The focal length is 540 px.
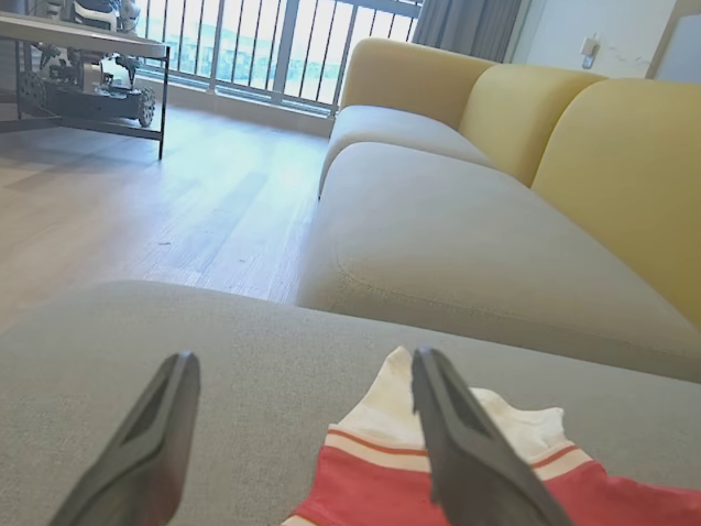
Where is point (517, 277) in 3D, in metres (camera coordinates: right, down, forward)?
(0.228, 0.022, 0.763)

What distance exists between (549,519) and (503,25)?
403.8cm

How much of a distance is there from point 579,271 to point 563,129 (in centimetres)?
88.5

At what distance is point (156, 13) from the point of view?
153.00 inches

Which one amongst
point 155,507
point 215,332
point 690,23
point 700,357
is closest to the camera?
point 155,507

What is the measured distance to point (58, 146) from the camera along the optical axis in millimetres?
2177

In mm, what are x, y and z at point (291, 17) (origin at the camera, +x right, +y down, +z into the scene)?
(-421, -1705, 3903)

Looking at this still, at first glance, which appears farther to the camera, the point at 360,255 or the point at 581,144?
the point at 581,144

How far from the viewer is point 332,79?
401.5 cm

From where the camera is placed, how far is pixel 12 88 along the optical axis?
2.62 meters

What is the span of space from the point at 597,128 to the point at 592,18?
1293 mm

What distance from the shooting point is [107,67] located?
2.90 m

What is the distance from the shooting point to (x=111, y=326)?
39.8 centimetres

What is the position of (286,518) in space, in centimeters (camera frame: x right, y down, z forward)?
(-3.0, 12.4, 24.7)

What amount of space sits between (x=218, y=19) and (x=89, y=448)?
415.7 cm

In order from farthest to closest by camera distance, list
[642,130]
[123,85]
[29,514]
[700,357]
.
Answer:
[123,85], [642,130], [700,357], [29,514]

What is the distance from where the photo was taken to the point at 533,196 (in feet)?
4.60

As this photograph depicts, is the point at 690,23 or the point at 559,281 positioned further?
the point at 690,23

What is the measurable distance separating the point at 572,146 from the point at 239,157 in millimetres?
1693

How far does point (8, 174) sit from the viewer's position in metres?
1.74

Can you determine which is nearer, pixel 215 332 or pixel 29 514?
pixel 29 514

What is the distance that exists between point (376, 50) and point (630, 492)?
9.452 ft

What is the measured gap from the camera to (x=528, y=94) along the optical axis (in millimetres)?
1982
